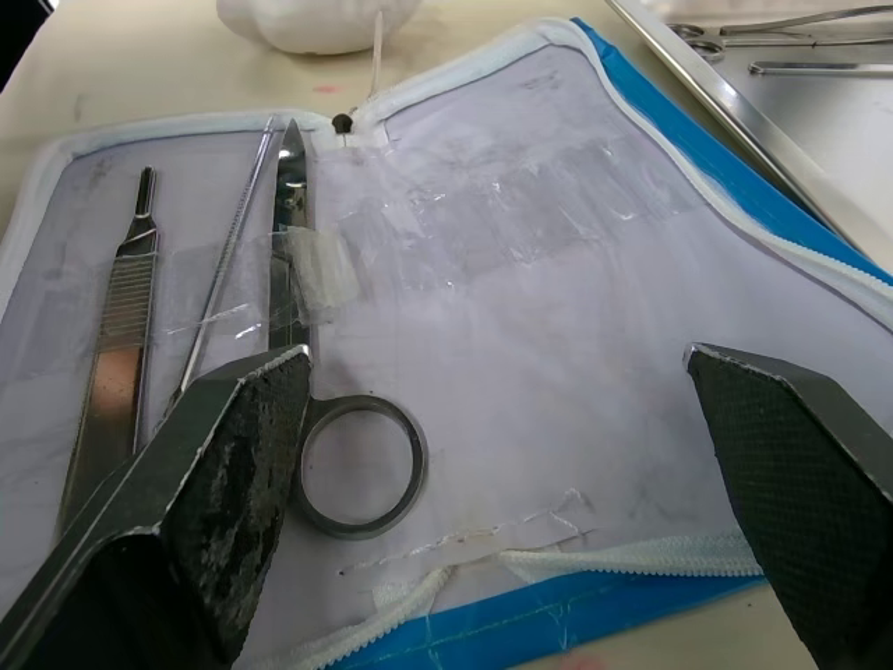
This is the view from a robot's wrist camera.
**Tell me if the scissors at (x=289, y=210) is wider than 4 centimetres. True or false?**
False.

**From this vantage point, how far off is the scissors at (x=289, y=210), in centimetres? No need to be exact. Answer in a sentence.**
In this image, the depth of the scissors at (x=289, y=210) is roughly 13 centimetres.

